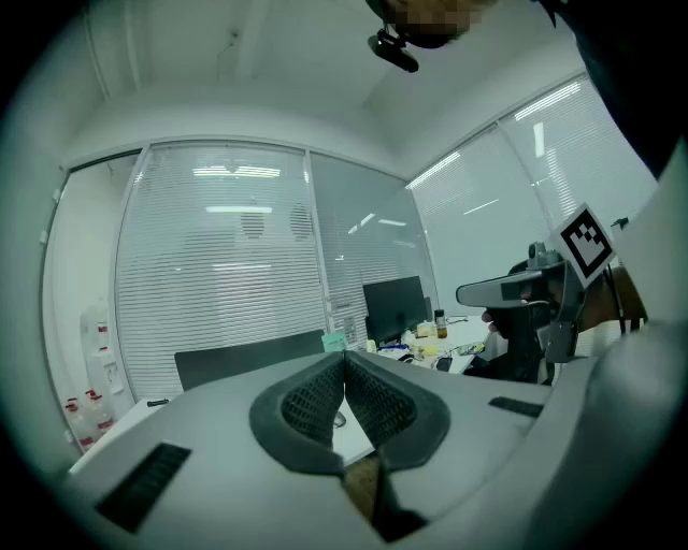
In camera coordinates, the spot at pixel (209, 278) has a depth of 75.1 centimetres.
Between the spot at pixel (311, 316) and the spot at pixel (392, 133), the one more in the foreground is the spot at pixel (311, 316).
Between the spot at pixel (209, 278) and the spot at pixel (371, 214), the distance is 130.5 centimetres.
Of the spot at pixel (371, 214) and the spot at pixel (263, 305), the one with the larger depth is the spot at pixel (371, 214).
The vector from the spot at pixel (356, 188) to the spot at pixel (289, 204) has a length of 64.8 centimetres.
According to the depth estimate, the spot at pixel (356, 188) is 136.8 centimetres from the camera.
